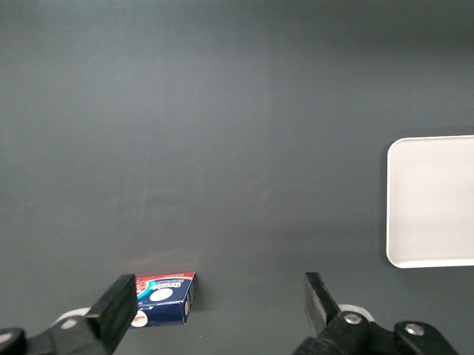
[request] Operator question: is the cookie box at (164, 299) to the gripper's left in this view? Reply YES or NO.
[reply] YES
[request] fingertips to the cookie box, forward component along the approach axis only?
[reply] 30.5 cm
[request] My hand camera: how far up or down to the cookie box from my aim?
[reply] down: 20.7 cm
